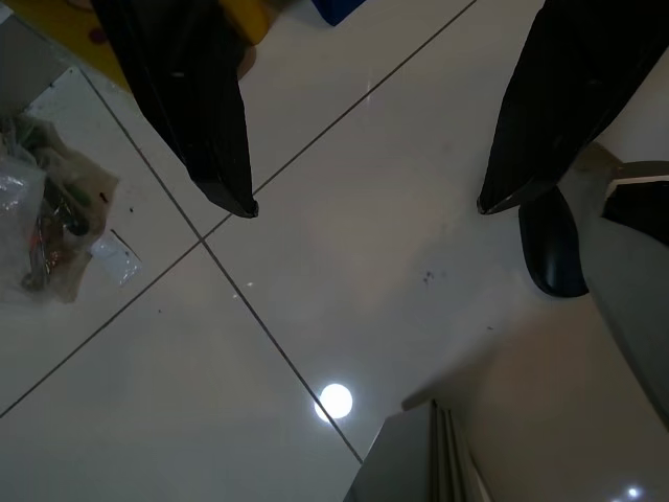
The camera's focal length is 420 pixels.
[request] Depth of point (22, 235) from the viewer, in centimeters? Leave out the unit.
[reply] 44.4
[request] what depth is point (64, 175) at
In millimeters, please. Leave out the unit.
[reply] 509
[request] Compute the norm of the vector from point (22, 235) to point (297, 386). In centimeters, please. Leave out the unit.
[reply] 34.2
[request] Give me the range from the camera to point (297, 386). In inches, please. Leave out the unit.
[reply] 18.4
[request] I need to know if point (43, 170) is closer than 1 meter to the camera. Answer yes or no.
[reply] Yes.
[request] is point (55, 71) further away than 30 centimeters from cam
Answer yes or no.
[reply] Yes.
